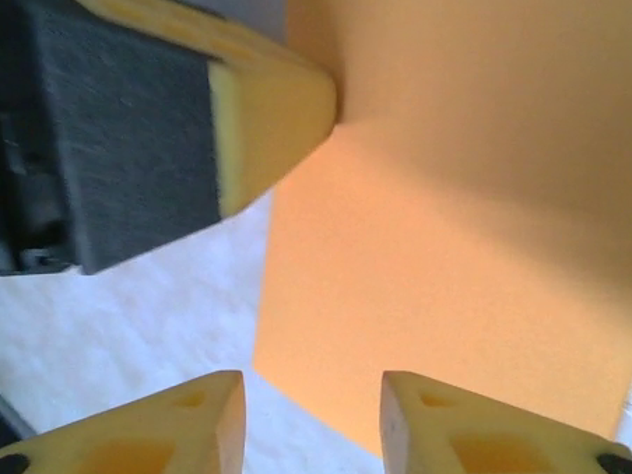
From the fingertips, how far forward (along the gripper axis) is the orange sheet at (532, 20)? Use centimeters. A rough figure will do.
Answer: Around 4 cm forward.
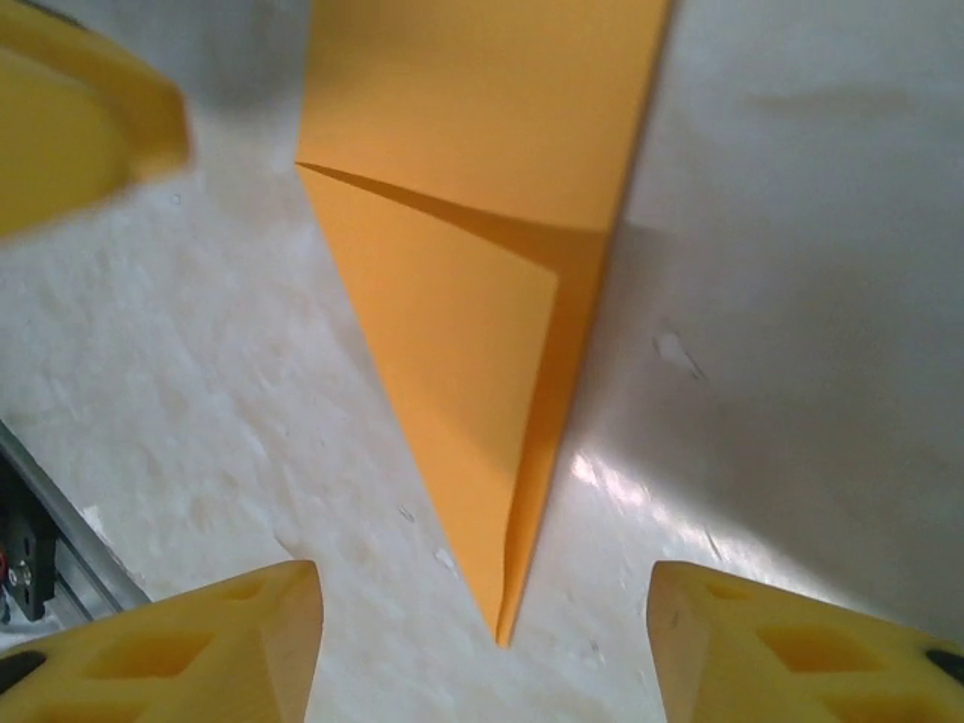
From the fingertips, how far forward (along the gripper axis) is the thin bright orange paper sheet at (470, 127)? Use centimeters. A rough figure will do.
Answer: Around 7 cm forward.
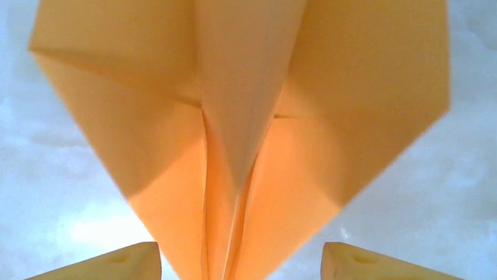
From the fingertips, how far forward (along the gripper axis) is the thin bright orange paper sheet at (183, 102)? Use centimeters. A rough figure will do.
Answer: Around 3 cm forward.
